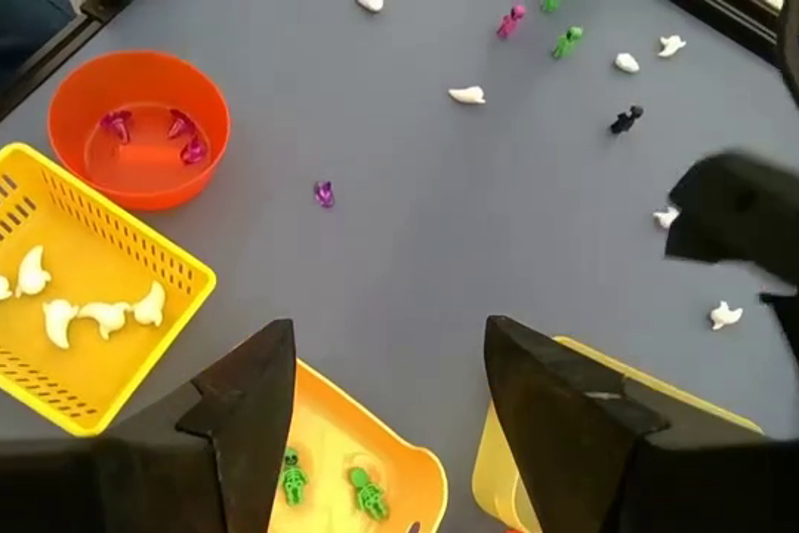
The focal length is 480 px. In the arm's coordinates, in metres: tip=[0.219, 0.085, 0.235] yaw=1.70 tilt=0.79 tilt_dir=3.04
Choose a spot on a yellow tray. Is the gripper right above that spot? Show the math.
Yellow tray: pixel (339, 438)
Spot straight below the gripper: (280, 428)
Offset right in the image ≈ 0.041 m
Offset up in the image ≈ -0.006 m
Image right, in the arm's axes = (cos(yaw), sin(yaw)) = (cos(1.70), sin(1.70)) = (-0.129, 0.992)
Image up, in the arm's axes = (-sin(yaw), cos(yaw)) = (-0.992, -0.129)
Move = offset right × image right + offset up × image up = 0.041 × (-0.129, 0.992) + (-0.006) × (-0.992, -0.129) = (0.001, 0.041) m
New position = tip + move = (0.219, 0.085) + (0.001, 0.041) = (0.220, 0.126) m
Length of the move = √(0.001² + 0.041²) = 0.041 m
Lined up (within 0.02 m)? 0.041 ≥ 0.02, so no
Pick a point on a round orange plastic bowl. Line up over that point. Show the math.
Round orange plastic bowl: pixel (145, 83)
Spot straight below the gripper: (280, 428)
Offset right in the image ≈ -0.118 m
Offset up in the image ≈ 0.242 m
Image right, in the arm's axes = (cos(yaw), sin(yaw)) = (cos(1.70), sin(1.70)) = (-0.129, 0.992)
Image up, in the arm's axes = (-sin(yaw), cos(yaw)) = (-0.992, -0.129)
Move = offset right × image right + offset up × image up = -0.118 × (-0.129, 0.992) + 0.242 × (-0.992, -0.129) = (-0.225, -0.148) m
New position = tip + move = (0.219, 0.085) + (-0.225, -0.148) = (-0.006, -0.063) m
Length of the move = √((-0.225)² + (-0.148)²) = 0.269 m
Already lined up (within 0.02 m)? 0.269 ≥ 0.02, so no
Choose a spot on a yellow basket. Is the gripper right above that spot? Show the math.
Yellow basket: pixel (21, 206)
Spot straight below the gripper: (280, 428)
Offset right in the image ≈ -0.181 m
Offset up in the image ≈ 0.133 m
Image right, in the arm's axes = (cos(yaw), sin(yaw)) = (cos(1.70), sin(1.70)) = (-0.129, 0.992)
Image up, in the arm's axes = (-sin(yaw), cos(yaw)) = (-0.992, -0.129)
Move = offset right × image right + offset up × image up = -0.181 × (-0.129, 0.992) + 0.133 × (-0.992, -0.129) = (-0.109, -0.197) m
New position = tip + move = (0.219, 0.085) + (-0.109, -0.197) = (0.110, -0.112) m
Length of the move = √((-0.109)² + (-0.197)²) = 0.225 m
Lined up (within 0.02 m)? 0.225 ≥ 0.02, so no
